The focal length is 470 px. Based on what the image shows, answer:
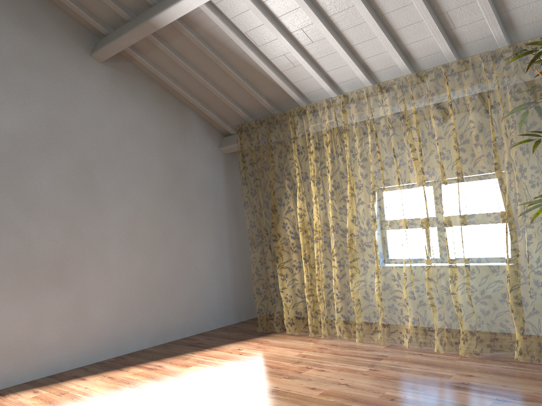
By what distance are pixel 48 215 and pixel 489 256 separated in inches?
391

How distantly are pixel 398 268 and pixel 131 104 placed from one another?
370 inches

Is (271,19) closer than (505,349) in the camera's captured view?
Yes

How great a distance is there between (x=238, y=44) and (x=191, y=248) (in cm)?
255

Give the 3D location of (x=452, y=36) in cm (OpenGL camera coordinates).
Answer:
(158, 145, -408)

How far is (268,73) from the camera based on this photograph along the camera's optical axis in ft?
16.4

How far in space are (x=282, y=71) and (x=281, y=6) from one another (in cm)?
87

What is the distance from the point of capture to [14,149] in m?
4.41

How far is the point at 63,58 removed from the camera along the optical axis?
4855 mm

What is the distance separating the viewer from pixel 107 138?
5.15 m

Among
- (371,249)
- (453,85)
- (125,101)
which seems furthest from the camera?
(371,249)

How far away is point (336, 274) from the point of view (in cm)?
1273

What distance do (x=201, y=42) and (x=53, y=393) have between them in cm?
353

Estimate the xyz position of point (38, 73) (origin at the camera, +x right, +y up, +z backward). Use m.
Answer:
(-2.30, 1.28, -4.65)

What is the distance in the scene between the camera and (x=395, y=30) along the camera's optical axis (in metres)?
4.15

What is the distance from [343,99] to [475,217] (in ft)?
16.5

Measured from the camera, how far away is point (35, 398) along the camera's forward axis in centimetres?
379

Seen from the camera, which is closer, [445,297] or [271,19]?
[271,19]

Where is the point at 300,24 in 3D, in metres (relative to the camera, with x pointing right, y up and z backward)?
(0.28, 1.66, -4.34)

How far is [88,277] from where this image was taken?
4824 millimetres

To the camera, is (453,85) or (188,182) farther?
(453,85)

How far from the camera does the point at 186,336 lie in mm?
5678

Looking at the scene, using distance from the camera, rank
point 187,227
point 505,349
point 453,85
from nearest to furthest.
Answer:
point 187,227 → point 505,349 → point 453,85
